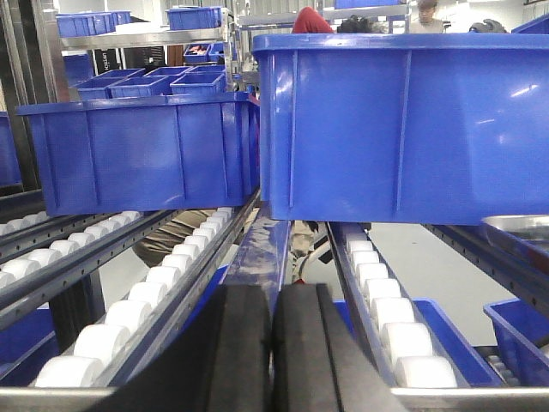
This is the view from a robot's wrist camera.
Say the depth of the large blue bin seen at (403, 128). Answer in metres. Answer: 0.404 m.
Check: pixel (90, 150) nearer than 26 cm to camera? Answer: No.
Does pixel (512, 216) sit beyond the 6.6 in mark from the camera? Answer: Yes.
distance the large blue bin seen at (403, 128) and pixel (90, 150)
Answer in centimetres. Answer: 45.8 cm.
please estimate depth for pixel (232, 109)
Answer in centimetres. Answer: 59.5 cm.
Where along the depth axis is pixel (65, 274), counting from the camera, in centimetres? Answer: 43.7 cm.
